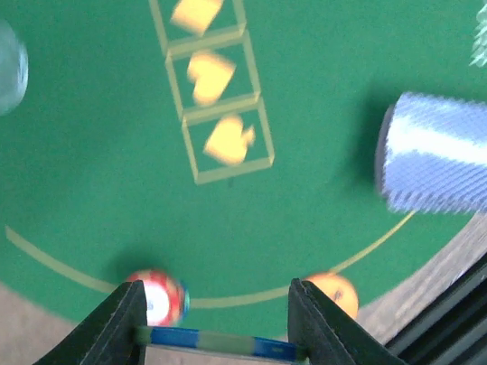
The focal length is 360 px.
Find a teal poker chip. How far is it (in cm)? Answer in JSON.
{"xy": [283, 355], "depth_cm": 7.4}
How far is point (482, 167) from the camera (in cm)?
21.2
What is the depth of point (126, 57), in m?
0.239
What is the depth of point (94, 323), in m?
0.069
